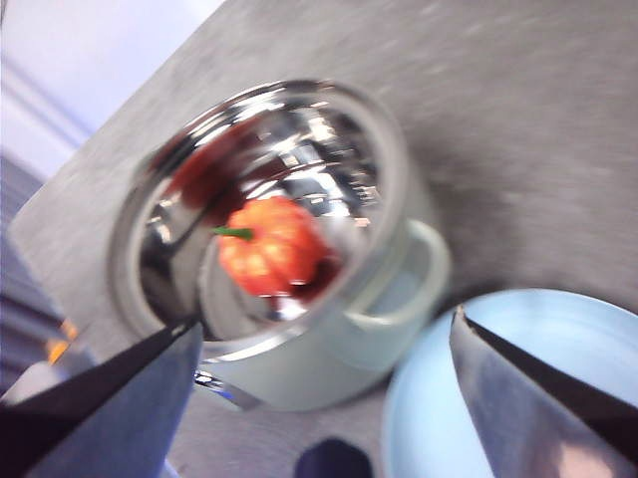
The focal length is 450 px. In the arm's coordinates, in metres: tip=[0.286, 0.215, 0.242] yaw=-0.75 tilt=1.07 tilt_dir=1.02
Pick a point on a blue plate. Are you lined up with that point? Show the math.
Blue plate: at (439, 408)
Going straight down, the gripper lands at: (439, 472)
Gap right in the image ≈ 0.006 m
Gap up in the image ≈ 0.040 m
Image right, in the arm's axes = (cos(yaw), sin(yaw)) = (cos(-0.75), sin(-0.75)) = (0.732, -0.682)
Image up, in the arm's axes = (-sin(yaw), cos(yaw)) = (0.682, 0.732)
Move = gap right * image right + gap up * image up = 0.006 * (0.732, -0.682) + 0.040 * (0.682, 0.732) = (0.032, 0.025) m
New position = tip + move = (0.286, 0.215) + (0.032, 0.025) = (0.318, 0.240) m
Distance to move = sqrt(0.032^2 + 0.025^2) = 0.041 m
Lined up (within 0.02 m)? 0.041 >= 0.02, so no
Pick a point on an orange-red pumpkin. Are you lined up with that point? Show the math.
Orange-red pumpkin: at (269, 246)
Going straight down, the gripper lands at: (439, 472)
Gap right in the image ≈ -0.089 m
Gap up in the image ≈ 0.138 m
Image right, in the arm's axes = (cos(yaw), sin(yaw)) = (cos(-0.75), sin(-0.75)) = (0.732, -0.682)
Image up, in the arm's axes = (-sin(yaw), cos(yaw)) = (0.682, 0.732)
Move = gap right * image right + gap up * image up = -0.089 * (0.732, -0.682) + 0.138 * (0.682, 0.732) = (0.029, 0.162) m
New position = tip + move = (0.286, 0.215) + (0.029, 0.162) = (0.315, 0.377) m
Distance to move = sqrt(0.029^2 + 0.162^2) = 0.165 m
Lined up (within 0.02 m)? 0.165 >= 0.02, so no
